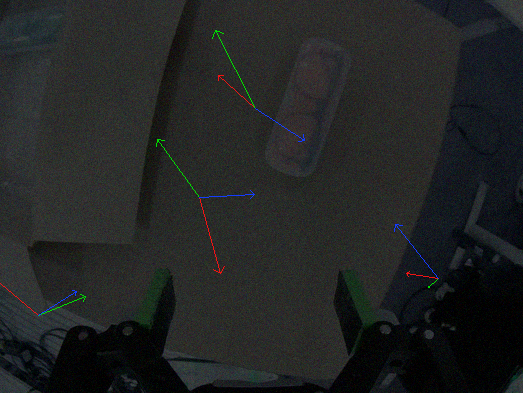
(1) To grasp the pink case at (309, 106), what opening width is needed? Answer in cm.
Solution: About 6.5 centimeters, judging by the image.
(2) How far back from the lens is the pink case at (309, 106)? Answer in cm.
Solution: Depth: 33.5 centimeters.
